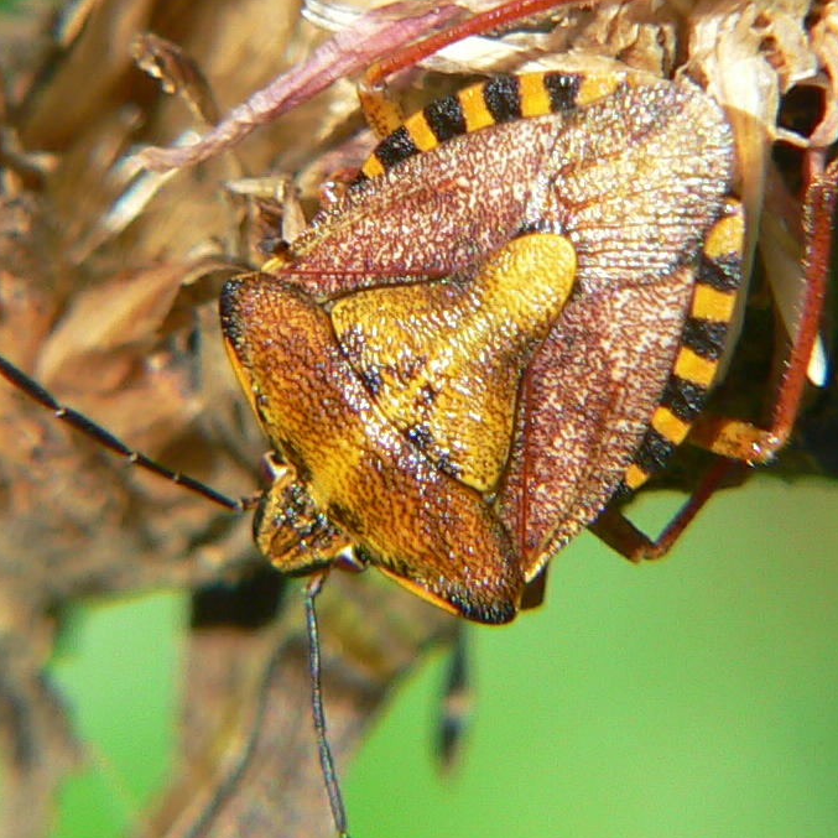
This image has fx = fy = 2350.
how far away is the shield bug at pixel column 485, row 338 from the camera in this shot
4.5 cm
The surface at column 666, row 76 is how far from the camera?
4.1 cm
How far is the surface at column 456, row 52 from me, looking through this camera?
4.1 cm
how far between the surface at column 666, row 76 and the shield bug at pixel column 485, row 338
0.7 cm
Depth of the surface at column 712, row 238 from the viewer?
4.2 cm
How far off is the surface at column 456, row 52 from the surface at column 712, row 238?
0.6 cm
